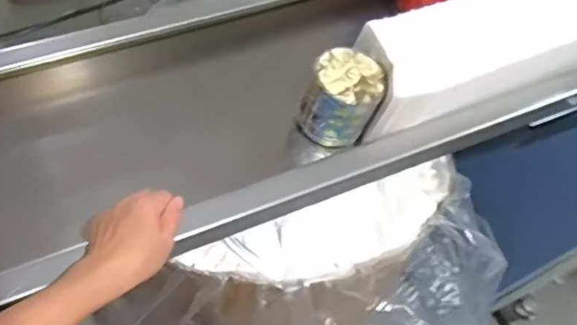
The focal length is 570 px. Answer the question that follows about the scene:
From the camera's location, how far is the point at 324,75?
0.670 m

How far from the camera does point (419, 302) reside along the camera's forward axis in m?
0.836

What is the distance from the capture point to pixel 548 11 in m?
0.788

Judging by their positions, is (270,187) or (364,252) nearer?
(270,187)

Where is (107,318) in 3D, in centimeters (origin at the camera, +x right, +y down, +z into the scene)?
(-44.3, 38.0, 138.1)

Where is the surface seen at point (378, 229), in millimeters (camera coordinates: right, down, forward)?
(130, 98, 919)

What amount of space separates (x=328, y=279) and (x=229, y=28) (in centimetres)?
39.0

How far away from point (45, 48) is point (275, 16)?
13.33 inches

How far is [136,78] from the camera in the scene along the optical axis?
76.8 centimetres

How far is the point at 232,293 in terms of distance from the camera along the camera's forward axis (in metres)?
0.858

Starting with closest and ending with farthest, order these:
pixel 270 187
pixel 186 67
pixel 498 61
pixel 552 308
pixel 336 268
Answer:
pixel 270 187, pixel 498 61, pixel 186 67, pixel 336 268, pixel 552 308

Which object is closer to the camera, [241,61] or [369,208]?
[241,61]

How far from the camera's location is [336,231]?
902mm

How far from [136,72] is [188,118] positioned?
3.86 inches

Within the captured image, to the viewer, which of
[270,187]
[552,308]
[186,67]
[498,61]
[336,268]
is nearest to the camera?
[270,187]

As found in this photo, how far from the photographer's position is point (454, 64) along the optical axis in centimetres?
70.0

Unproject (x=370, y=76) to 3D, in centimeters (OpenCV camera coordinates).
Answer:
(9.2, -10.1, 68.1)

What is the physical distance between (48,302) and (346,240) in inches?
20.42

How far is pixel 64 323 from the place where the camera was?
0.466 metres

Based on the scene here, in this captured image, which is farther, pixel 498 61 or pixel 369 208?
pixel 369 208

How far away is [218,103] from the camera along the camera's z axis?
0.800 meters

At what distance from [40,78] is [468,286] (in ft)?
2.333

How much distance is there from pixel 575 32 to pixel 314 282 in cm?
46.6
